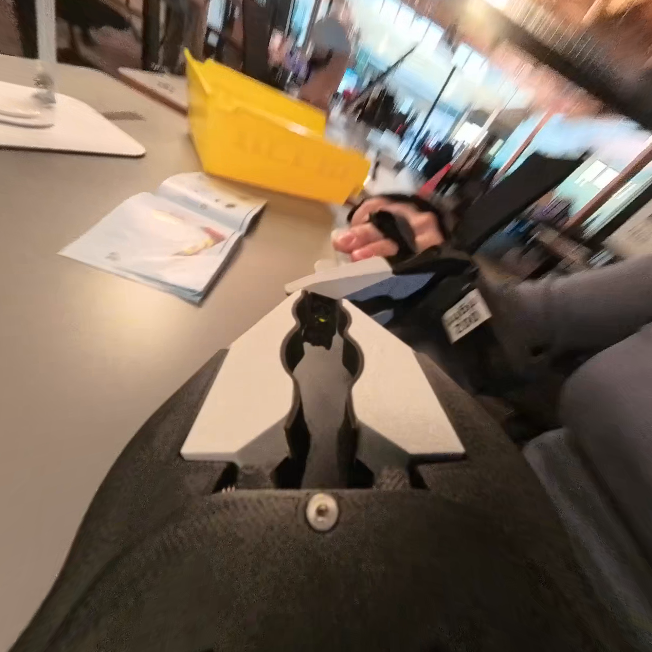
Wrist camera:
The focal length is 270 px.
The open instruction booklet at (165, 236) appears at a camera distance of 0.257 m.
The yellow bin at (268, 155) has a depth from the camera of 0.427 m.
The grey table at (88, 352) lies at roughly 0.166 m from the camera.
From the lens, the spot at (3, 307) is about 0.164 m away.
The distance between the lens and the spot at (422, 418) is 0.072 m.
